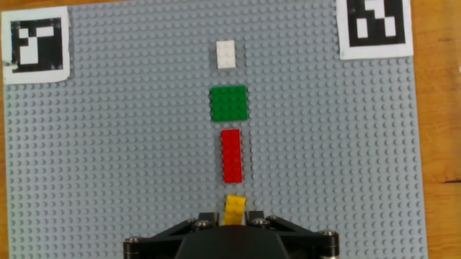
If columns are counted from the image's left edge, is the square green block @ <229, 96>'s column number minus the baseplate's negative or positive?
positive
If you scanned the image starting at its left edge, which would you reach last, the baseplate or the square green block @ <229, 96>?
the square green block
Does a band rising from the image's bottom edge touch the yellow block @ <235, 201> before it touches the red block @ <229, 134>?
yes
